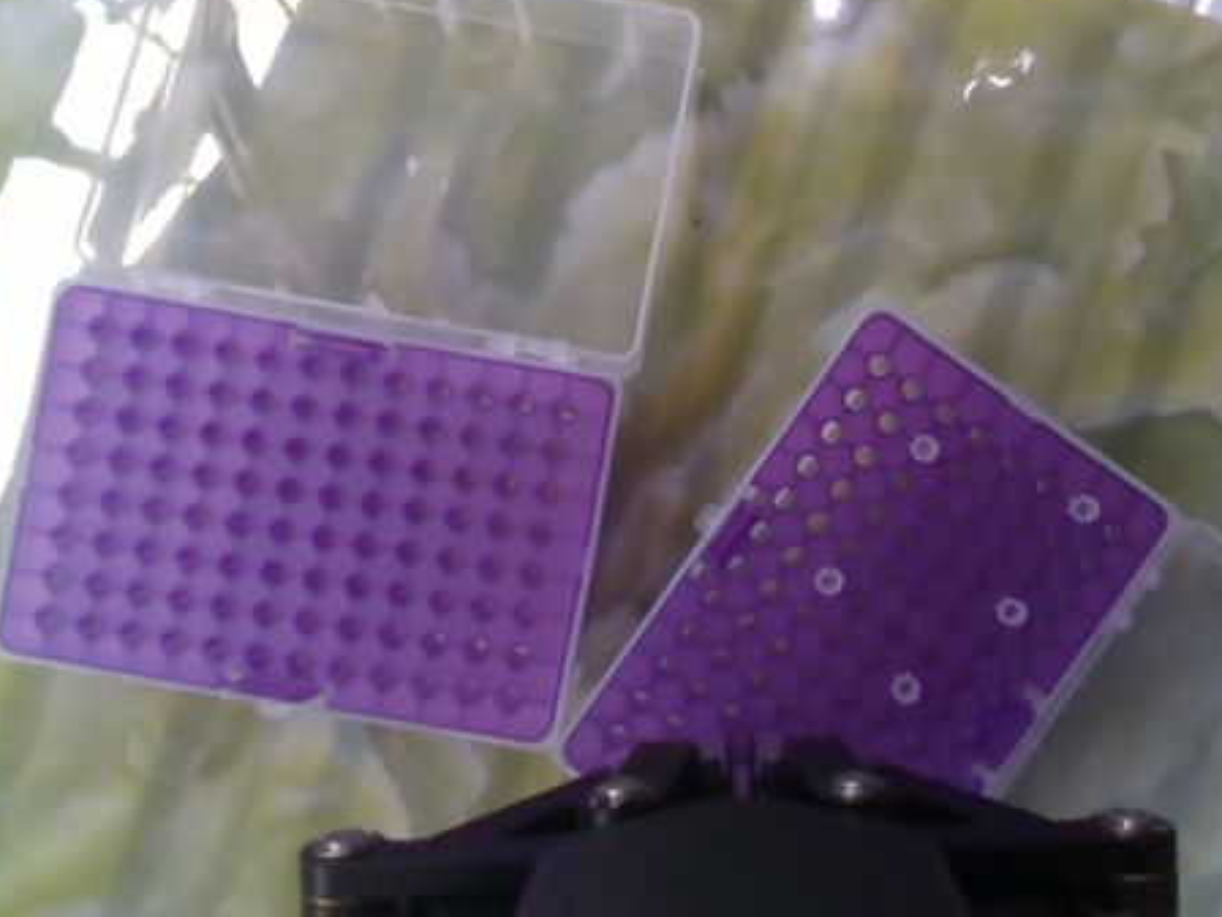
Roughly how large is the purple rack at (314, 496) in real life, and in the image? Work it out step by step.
Real size ≈ 12.0 cm
Opposite edges: (29, 466), (589, 567)
Size in the image = √((589 − 29)² + (567 − 466)²) = 569 px
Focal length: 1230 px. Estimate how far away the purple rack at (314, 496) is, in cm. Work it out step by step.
Depth = focal length × real size ÷ size in the image = 1230 × 12.0 ÷ 569 = 25.9 cm
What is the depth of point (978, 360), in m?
0.310
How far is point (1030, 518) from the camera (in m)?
0.265
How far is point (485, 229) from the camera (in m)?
0.307
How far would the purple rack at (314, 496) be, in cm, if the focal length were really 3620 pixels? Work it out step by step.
Depth = focal length × real size ÷ size in the image = 3620 × 12.0 ÷ 569 = 76.3 cm
